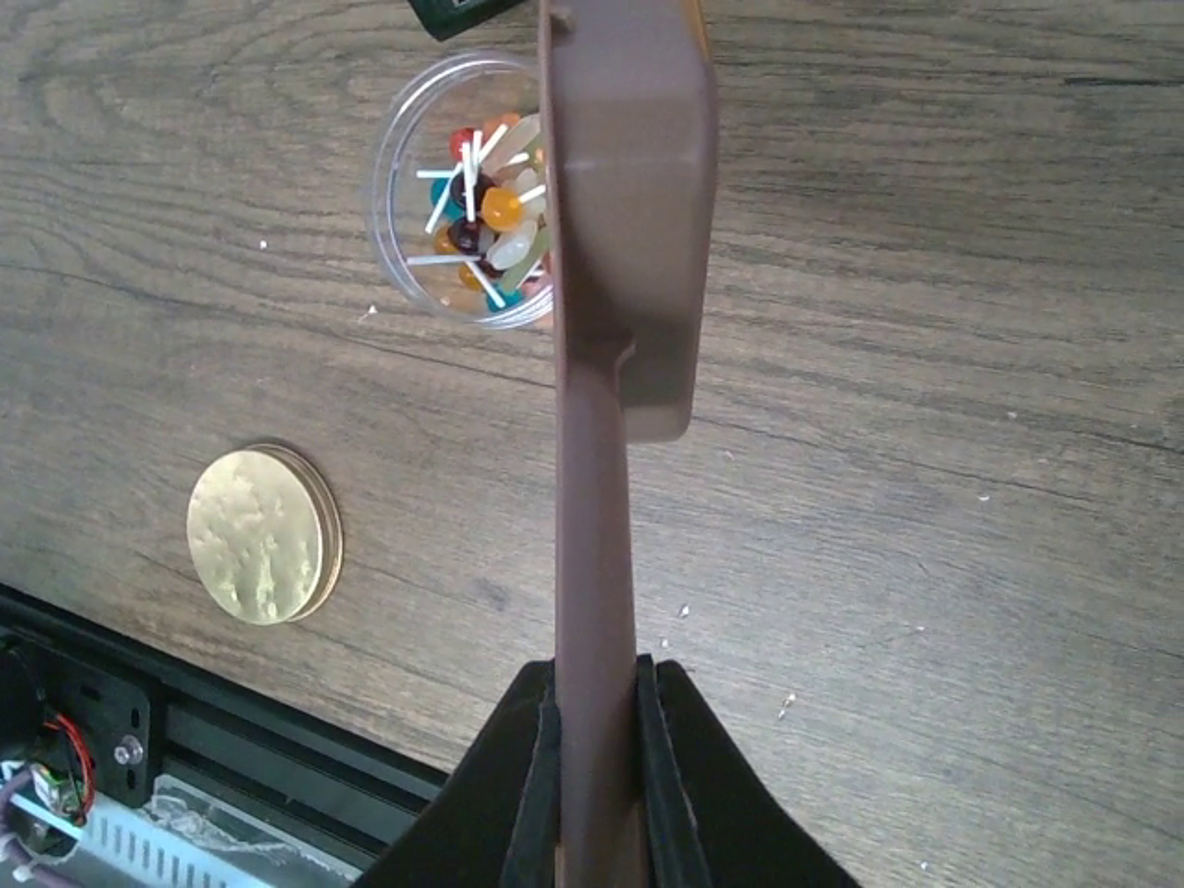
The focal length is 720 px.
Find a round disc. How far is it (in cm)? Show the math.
Position in the image: (265, 526)
Opposite edges: (246, 449), (283, 621)
Size in pixels = √((283 - 246)² + (621 - 449)²) = 176 px
Actual size ≈ 8.1 cm
Distance = focal length · actual size / size in pixels = 720 · 8.1 / 176 = 33.1 cm
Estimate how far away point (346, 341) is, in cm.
31.8
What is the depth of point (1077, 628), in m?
0.227
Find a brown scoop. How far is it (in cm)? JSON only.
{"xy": [631, 121], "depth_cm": 9.4}
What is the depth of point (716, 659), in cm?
27.0
